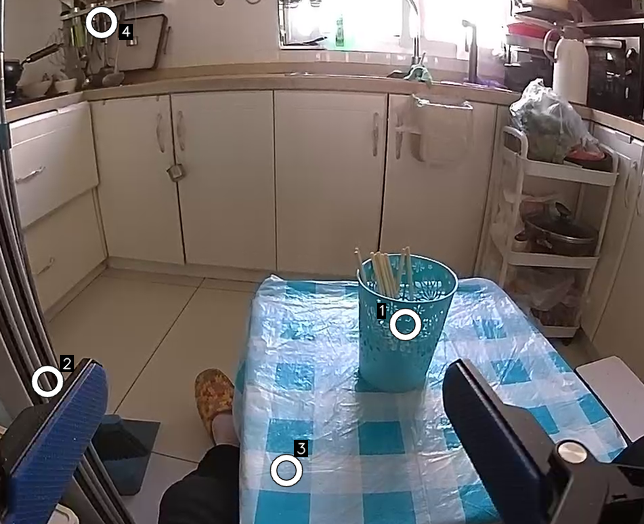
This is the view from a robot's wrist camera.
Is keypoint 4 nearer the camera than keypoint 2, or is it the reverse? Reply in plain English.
Between keypoint 4 and keypoint 2, the one closer to the camera is keypoint 2.
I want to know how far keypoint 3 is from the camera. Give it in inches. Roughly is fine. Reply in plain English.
Keypoint 3 appears at a camera distance of 17 in.
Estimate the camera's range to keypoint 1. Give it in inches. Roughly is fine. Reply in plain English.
Looking through the camera, keypoint 1 is about 19 in away.
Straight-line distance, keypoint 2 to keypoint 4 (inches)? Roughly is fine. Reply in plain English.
In the real scene, keypoint 2 and keypoint 4 are separated by 70 in, point to point.
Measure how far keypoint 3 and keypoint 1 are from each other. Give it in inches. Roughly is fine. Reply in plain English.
Measured in 3D, the distance from keypoint 3 to keypoint 1 is 9 in.
